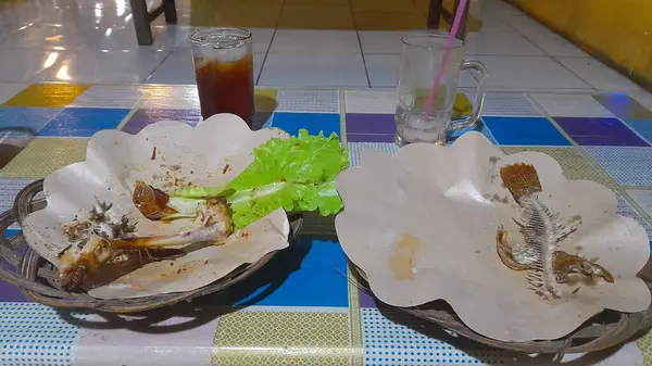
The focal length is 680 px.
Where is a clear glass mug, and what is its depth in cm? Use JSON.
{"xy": [422, 86], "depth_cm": 81.6}
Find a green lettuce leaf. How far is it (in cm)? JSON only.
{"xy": [284, 179], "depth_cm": 61.1}
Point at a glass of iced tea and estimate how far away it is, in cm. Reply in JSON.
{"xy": [224, 71], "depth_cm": 79.2}
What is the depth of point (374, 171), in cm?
60.8
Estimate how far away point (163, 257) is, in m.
0.559
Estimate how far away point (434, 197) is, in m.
0.613
